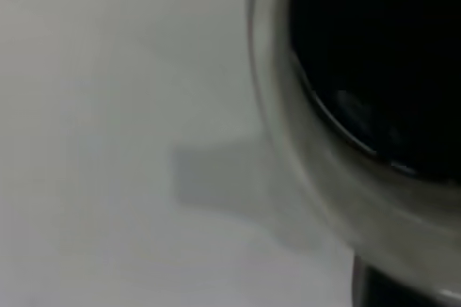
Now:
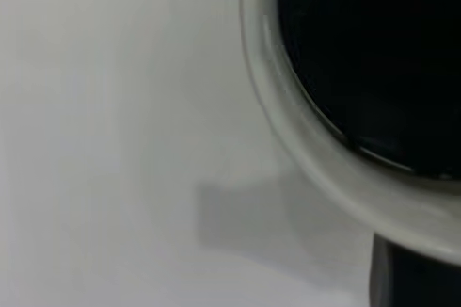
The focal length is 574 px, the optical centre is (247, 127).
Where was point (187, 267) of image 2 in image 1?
out of view
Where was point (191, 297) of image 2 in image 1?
out of view
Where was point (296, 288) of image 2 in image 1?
out of view
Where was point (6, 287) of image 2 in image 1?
out of view
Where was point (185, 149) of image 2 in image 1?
out of view
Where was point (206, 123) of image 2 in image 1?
out of view
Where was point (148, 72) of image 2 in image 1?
out of view
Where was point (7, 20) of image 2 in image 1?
out of view
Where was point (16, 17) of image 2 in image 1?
out of view
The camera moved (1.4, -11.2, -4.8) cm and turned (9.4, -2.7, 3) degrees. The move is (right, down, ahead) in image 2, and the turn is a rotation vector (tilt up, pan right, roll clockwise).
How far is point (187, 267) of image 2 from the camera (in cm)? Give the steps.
In image 1: out of view, so can't triangulate
Estimated depth ≈ 22.7 cm
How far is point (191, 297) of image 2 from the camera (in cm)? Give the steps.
In image 1: out of view, so can't triangulate
Estimated depth ≈ 23.0 cm
